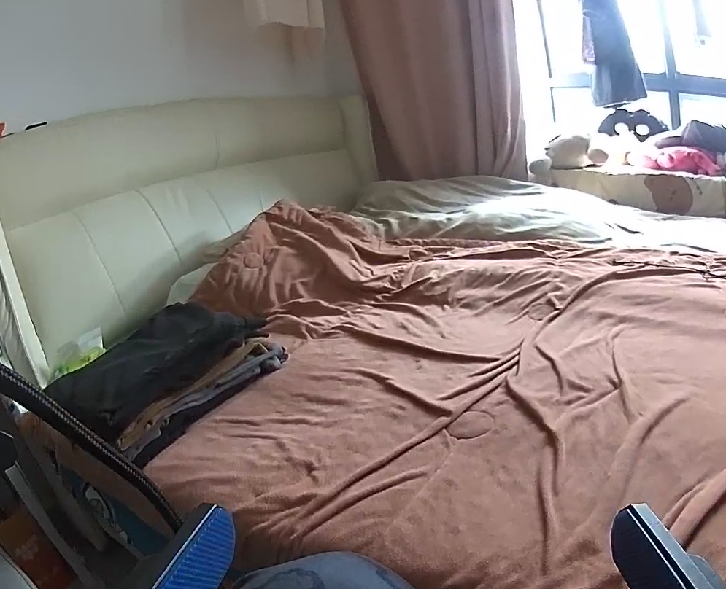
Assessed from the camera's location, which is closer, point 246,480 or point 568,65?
point 246,480

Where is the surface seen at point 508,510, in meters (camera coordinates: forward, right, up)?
(0.290, 0.101, -0.151)

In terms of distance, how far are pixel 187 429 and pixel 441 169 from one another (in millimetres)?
1559

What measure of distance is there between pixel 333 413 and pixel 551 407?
8.59 inches

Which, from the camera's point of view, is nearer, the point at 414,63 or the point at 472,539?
the point at 472,539

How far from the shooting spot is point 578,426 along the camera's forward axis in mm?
368

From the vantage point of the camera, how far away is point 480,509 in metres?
0.297

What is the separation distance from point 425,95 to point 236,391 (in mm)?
1552

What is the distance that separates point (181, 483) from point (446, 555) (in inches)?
9.99

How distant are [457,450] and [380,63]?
178.4cm

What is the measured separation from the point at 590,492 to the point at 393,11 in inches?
75.57

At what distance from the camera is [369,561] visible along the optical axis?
0.265 meters

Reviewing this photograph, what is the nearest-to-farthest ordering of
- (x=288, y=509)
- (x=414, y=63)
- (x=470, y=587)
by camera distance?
(x=470, y=587), (x=288, y=509), (x=414, y=63)

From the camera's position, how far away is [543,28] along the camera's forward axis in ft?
5.714

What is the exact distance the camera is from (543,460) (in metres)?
0.335

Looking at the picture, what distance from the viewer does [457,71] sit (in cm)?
164.7

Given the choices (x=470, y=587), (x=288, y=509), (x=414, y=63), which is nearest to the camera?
(x=470, y=587)

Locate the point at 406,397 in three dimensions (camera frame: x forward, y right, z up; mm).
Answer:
(472, 44, -107)

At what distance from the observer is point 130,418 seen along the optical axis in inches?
17.14

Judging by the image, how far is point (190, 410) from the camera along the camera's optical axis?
485 millimetres

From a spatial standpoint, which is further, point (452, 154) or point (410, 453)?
point (452, 154)

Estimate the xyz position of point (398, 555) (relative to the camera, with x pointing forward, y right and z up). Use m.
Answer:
(0.270, 0.019, -0.170)

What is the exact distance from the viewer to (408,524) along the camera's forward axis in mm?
295
